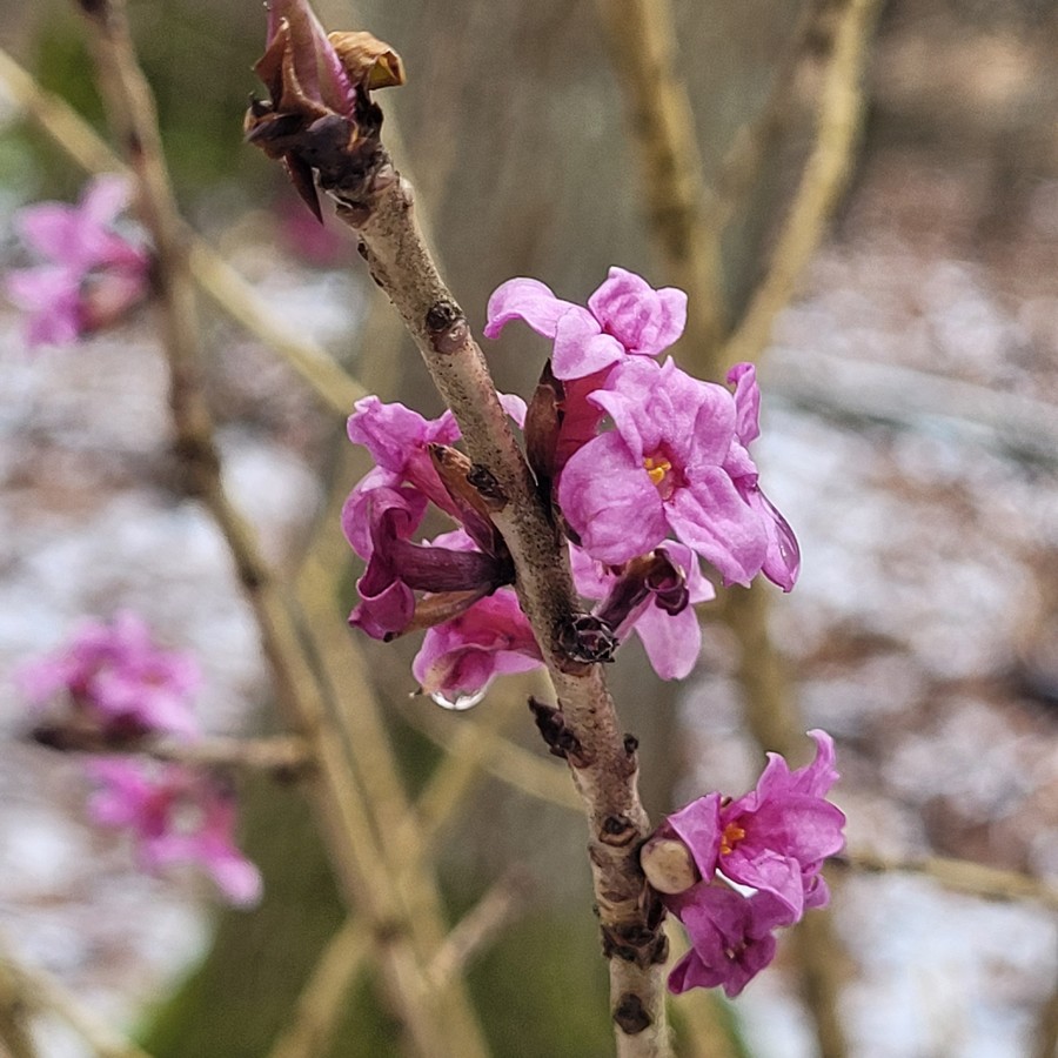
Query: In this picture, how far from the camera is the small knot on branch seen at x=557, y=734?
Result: ~0.128 meters.
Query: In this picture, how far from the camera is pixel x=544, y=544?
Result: ~0.124 meters.
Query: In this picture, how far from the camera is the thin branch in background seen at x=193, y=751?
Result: ~0.200 meters.
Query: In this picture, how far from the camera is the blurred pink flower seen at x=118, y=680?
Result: ~0.230 meters.
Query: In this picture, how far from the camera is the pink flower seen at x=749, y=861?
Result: ~0.130 meters.
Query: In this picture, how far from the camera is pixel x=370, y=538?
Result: ~0.130 meters.
